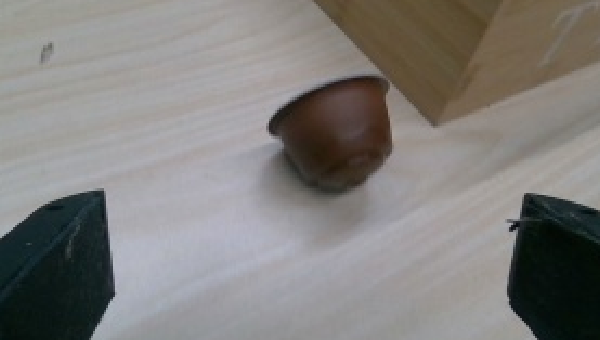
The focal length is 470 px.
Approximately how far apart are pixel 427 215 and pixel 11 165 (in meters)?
0.182

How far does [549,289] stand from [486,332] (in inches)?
4.02

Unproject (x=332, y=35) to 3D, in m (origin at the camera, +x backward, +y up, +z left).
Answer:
(-0.279, 0.078, -0.018)

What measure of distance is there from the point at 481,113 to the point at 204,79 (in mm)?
145

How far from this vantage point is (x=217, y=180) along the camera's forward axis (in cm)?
20.5

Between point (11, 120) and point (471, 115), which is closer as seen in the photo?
point (11, 120)

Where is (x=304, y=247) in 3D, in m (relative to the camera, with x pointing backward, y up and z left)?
(-0.190, -0.032, -0.001)

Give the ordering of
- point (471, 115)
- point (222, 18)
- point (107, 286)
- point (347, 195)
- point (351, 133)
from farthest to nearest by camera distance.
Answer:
point (222, 18) → point (471, 115) → point (347, 195) → point (351, 133) → point (107, 286)

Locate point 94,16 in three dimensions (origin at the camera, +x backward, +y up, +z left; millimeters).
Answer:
(-263, 88, 117)

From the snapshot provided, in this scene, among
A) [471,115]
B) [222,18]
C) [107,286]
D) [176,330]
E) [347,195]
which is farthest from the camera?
[222,18]

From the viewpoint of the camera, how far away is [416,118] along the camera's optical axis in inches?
9.65

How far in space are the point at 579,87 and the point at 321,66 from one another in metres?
0.147

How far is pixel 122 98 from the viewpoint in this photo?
8.96 inches

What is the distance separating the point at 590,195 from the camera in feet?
0.746

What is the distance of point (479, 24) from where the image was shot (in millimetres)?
200

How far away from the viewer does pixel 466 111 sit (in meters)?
0.248

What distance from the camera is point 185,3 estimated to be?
28.1 centimetres

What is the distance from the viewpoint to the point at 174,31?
264 millimetres

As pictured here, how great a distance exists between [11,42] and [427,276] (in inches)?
9.36

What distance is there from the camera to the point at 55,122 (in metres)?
0.212

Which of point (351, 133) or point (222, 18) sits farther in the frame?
point (222, 18)

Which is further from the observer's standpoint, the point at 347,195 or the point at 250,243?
the point at 347,195

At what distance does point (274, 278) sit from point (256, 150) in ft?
0.211
